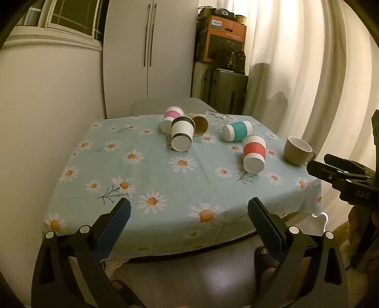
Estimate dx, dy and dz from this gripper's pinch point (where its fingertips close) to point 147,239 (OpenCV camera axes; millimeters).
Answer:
(-77, 111, 99)

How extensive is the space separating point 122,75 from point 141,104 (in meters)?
0.79

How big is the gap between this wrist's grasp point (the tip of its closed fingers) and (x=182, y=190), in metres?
0.16

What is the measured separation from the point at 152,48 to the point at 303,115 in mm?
1504

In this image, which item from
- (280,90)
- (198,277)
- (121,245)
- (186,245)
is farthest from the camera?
(280,90)

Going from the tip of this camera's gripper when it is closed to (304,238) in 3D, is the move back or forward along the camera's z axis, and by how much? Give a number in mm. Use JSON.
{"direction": "back", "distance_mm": 78}

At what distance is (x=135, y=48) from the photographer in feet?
3.68

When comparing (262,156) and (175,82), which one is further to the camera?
(175,82)

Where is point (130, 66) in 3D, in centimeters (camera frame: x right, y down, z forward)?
(-63.3, -97.5, 122.4)

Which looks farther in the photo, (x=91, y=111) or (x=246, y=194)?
(x=91, y=111)

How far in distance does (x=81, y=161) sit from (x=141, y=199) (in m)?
0.23

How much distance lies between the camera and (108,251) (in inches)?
2.58

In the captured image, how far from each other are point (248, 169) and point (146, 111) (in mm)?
619

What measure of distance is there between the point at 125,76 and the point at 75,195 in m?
1.48

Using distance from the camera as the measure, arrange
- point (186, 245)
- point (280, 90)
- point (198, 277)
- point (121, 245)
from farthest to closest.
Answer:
point (280, 90), point (198, 277), point (186, 245), point (121, 245)

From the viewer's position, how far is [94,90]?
107.0 centimetres

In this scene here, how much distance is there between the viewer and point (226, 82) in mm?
1122

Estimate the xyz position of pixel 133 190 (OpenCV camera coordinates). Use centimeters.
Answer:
(-11.5, 6.4, 27.5)

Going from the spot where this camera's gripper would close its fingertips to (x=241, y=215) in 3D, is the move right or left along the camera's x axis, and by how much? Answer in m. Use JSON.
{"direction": "right", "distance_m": 0.106}

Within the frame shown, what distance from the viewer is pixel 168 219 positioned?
0.23 meters

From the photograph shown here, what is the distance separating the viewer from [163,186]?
29.4 cm

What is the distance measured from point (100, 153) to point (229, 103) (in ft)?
3.87

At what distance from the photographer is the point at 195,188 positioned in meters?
0.30

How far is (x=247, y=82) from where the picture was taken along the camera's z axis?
1.15 m

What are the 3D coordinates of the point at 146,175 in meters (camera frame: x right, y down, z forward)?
(-0.099, 0.035, 0.315)

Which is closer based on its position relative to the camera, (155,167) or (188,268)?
(155,167)

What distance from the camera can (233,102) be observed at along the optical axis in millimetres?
1242
